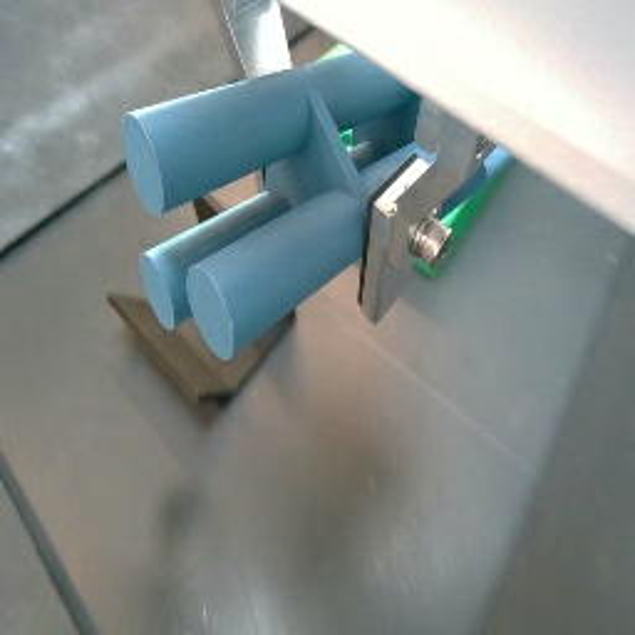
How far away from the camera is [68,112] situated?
1.461 ft

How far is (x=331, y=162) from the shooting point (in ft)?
0.38

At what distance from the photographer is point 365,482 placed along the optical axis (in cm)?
27.5

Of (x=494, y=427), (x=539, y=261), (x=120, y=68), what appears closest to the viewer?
(x=494, y=427)

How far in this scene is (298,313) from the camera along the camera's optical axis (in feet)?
1.16

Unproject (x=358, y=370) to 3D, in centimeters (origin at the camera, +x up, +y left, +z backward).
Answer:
(-3.3, -4.0, -31.9)

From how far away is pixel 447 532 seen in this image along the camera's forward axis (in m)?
0.26

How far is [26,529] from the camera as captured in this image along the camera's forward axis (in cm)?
26.3

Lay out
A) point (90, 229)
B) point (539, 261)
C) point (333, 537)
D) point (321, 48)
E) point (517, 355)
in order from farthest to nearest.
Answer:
point (321, 48), point (90, 229), point (539, 261), point (517, 355), point (333, 537)

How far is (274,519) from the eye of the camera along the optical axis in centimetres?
26.7

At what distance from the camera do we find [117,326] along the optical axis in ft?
1.17

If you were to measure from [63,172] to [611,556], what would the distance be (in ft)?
1.79

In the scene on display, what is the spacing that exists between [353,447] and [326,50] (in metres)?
0.49

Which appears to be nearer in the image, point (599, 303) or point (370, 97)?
point (370, 97)

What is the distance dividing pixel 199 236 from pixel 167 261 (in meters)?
0.01

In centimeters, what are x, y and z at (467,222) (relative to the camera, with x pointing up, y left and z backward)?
(7.2, -15.7, -38.4)

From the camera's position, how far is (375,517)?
10.38 inches

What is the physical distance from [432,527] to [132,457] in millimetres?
222

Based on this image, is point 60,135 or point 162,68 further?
point 162,68

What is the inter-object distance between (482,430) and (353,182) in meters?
0.23

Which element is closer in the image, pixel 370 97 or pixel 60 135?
pixel 370 97

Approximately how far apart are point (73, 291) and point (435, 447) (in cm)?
35.3

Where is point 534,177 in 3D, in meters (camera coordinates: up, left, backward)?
(0.117, -0.249, -0.426)
